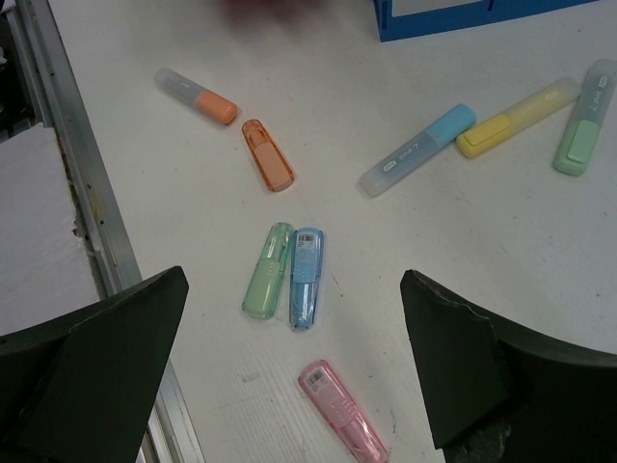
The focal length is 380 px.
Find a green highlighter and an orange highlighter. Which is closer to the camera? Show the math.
Green highlighter: pixel (260, 299), depth ≈ 31.0 cm
Orange highlighter: pixel (275, 169), depth ≈ 35.1 cm
Compare the depths: 31.0 < 35.1
Answer: green highlighter
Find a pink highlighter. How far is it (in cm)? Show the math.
Position in the image: (318, 380)
Edge pixels: (330, 425), (356, 407)
Size in the image = √((356 - 330)² + (425 - 407)²) = 32 px
Actual size ≈ 2.3 cm
Depth = focal length × actual size / size in the image = 380 × 2.3 / 32 = 27.3 cm
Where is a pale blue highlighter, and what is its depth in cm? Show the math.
Position in the image: (442, 132)
Edge pixels: (364, 189), (471, 110)
Size in the image = √((471 - 364)² + (189 - 110)²) = 133 px
Actual size ≈ 11.9 cm
Depth = focal length × actual size / size in the image = 380 × 11.9 / 133 = 34.0 cm
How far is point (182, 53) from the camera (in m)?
0.444
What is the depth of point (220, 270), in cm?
34.0
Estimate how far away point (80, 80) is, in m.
0.457
